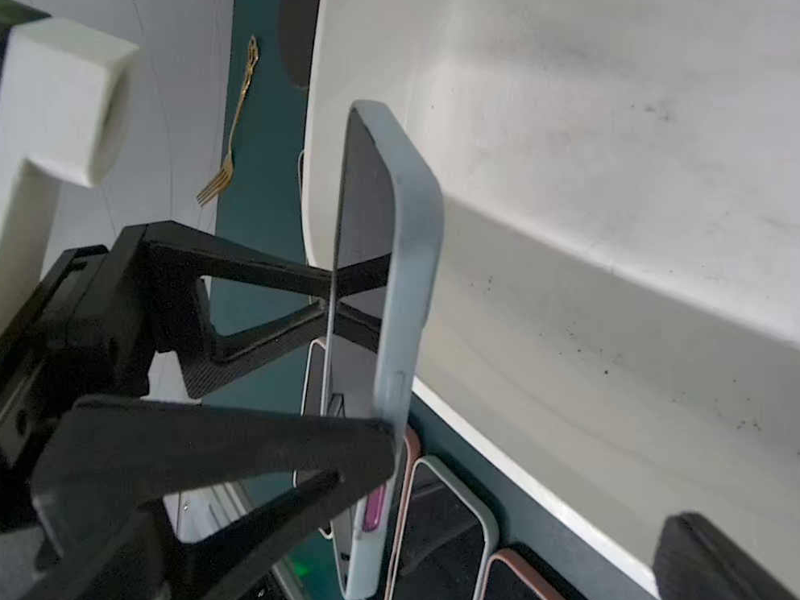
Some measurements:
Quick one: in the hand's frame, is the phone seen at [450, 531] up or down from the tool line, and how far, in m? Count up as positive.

-0.220

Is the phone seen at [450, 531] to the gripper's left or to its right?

right

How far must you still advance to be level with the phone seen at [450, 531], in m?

0.171

